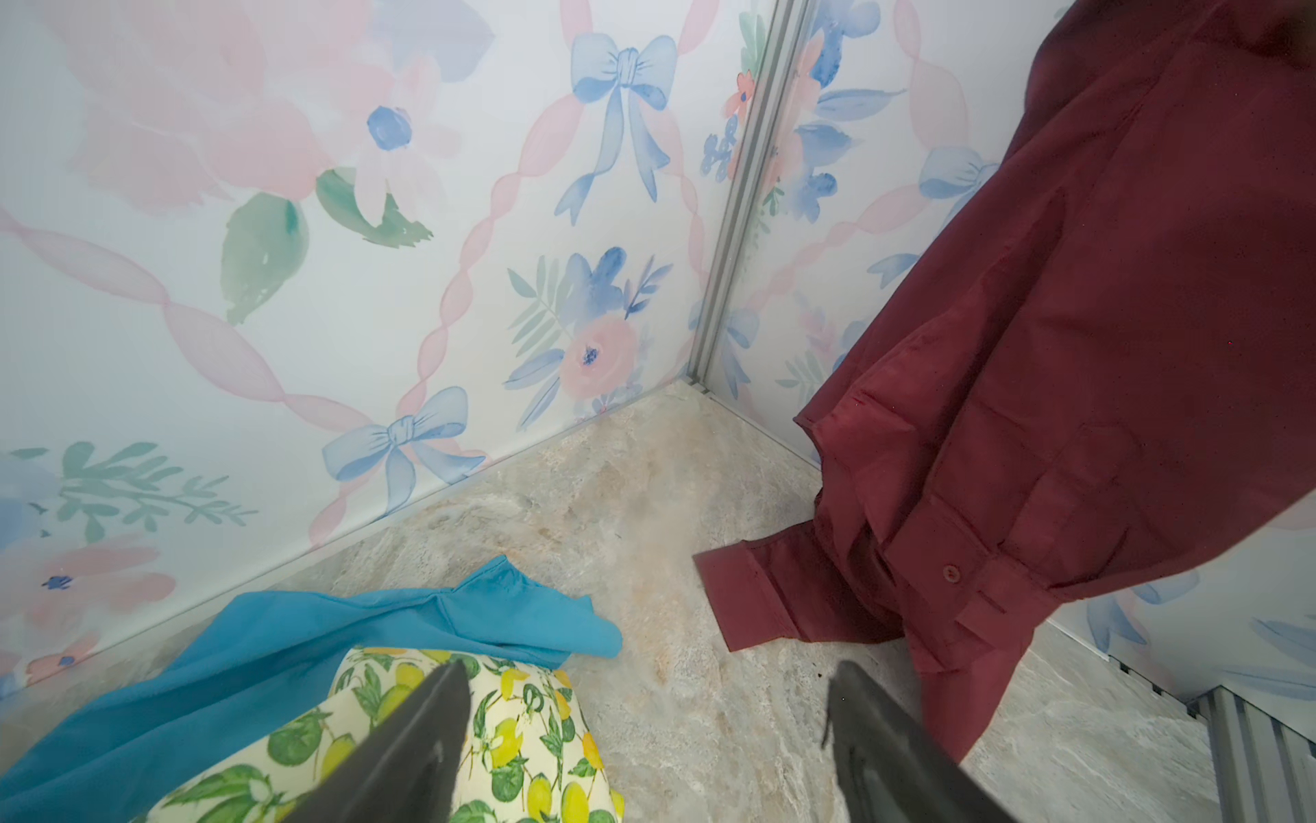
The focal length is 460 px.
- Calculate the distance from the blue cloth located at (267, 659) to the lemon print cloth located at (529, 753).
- They're about 0.192 metres apart.
